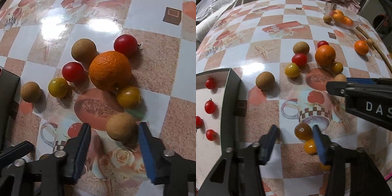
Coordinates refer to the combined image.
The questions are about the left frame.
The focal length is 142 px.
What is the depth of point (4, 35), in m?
0.217
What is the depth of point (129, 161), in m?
0.123
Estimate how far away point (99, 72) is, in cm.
10.9
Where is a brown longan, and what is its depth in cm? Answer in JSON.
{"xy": [121, 126], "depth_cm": 11.1}
